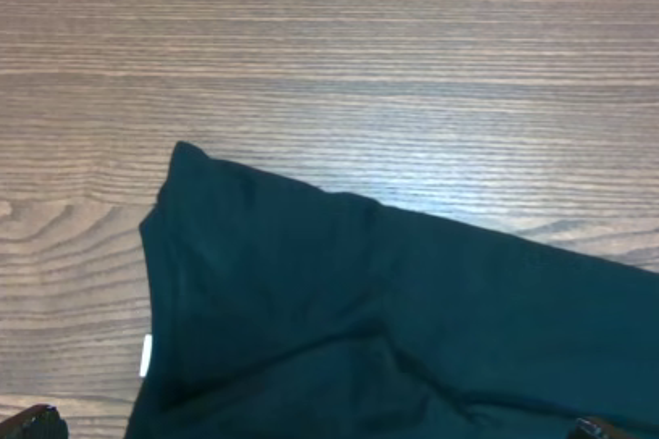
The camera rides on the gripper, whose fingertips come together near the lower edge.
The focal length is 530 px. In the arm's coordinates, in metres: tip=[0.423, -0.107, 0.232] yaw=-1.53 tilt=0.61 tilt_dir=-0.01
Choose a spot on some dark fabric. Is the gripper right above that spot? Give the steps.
Dark fabric: pixel (393, 344)
Where the gripper would land: (301, 365)
Gap right in the image ≈ 0.055 m
Gap up in the image ≈ 0.013 m
Image right, in the arm's axes = (cos(yaw), sin(yaw)) = (cos(-1.53), sin(-1.53)) = (0.041, -0.999)
Image up, in the arm's axes = (-sin(yaw), cos(yaw)) = (0.999, 0.041)
Move = gap right * image right + gap up * image up = 0.055 * (0.041, -0.999) + 0.013 * (0.999, 0.041) = (0.015, -0.054) m
Goal = tip + move = (0.423, -0.107) + (0.015, -0.054) = (0.438, -0.161) m
Distance to move = sqrt(0.015^2 + (-0.054)^2) = 0.056 m
Lined up (within 0.02 m)? 0.056 >= 0.02, so no
